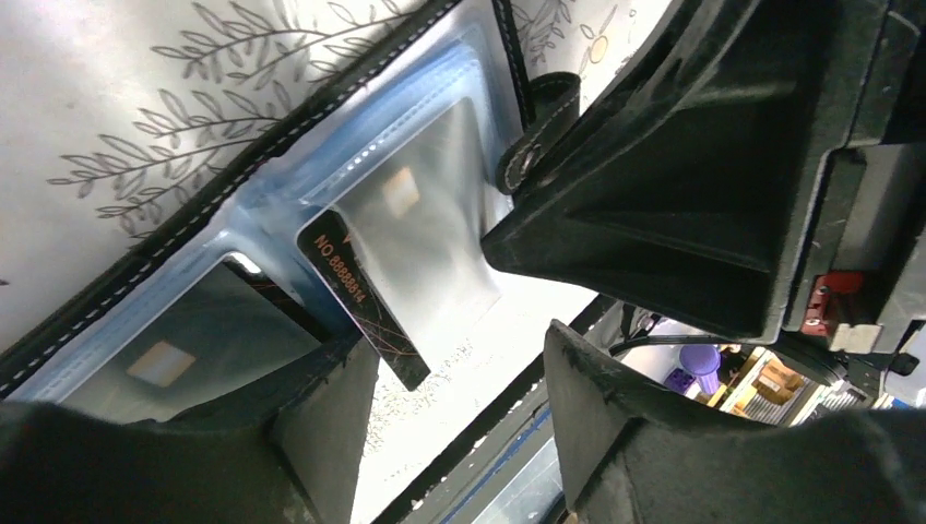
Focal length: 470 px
Which side would I find the card holder at x=229, y=242 on relative to my fingers, left or right? -> left
